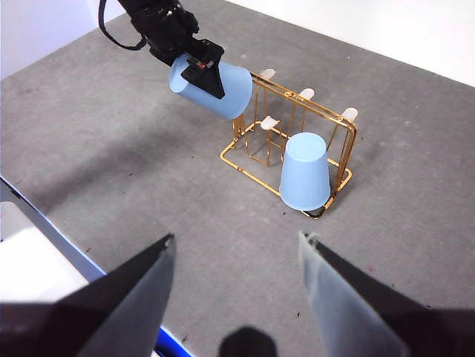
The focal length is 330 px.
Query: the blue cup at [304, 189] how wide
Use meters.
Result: 0.065 m
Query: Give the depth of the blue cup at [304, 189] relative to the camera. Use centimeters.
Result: 48.3 cm
